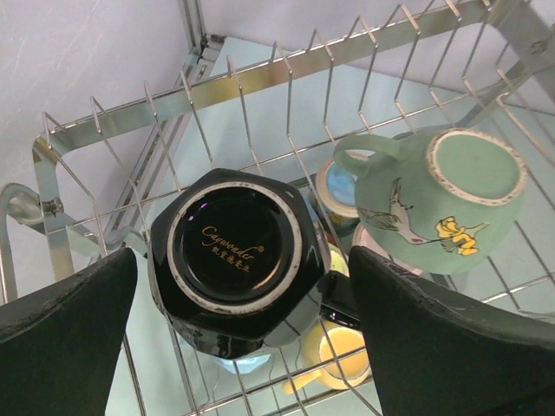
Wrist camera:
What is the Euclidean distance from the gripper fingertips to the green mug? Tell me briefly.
The green mug lies roughly 4.4 in from the fingertips.

